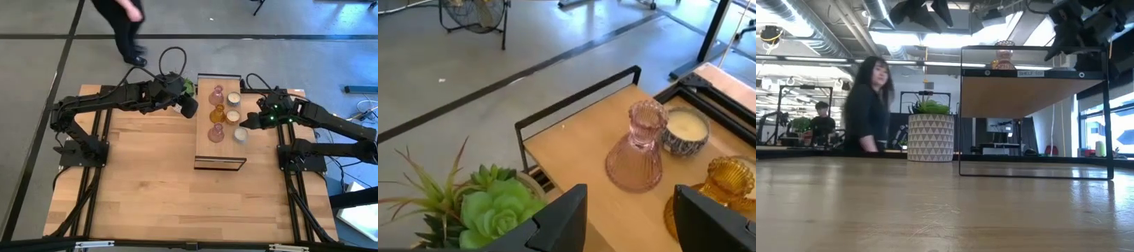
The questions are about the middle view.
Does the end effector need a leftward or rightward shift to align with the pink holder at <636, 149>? Right
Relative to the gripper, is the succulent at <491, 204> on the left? Yes
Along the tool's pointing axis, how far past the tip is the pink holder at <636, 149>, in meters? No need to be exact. 0.18 meters
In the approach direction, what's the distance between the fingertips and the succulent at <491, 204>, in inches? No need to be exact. 6 inches
